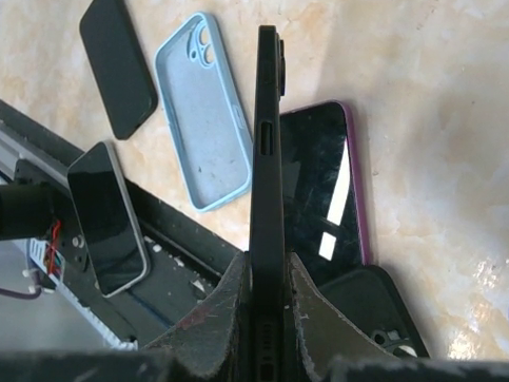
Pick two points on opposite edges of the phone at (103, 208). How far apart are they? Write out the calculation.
Physical size ~ 14.8 cm
Opposite edges: (86, 152), (128, 288)
Apparent size = sqrt((128 - 86)**2 + (288 - 152)**2) = 142 px
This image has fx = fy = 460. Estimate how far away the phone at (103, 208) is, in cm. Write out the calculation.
Depth = focal length * physical size / apparent size = 460 * 14.8 / 142 = 47.9 cm
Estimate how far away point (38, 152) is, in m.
0.565
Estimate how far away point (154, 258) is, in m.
0.422
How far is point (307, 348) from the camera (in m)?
0.073
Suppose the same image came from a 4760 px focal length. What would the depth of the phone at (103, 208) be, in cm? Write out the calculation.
Depth = focal length * physical size / apparent size = 4760 * 14.8 / 142 = 496.1 cm
